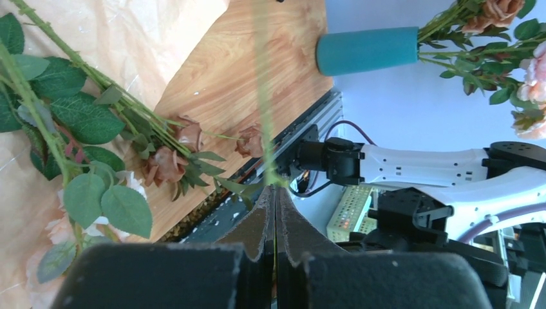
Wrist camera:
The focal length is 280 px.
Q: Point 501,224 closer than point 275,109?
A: yep
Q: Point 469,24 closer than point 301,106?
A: yep
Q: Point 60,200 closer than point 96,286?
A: nope
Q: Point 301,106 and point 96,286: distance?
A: 0.601 m
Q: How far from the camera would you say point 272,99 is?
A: 0.513 m
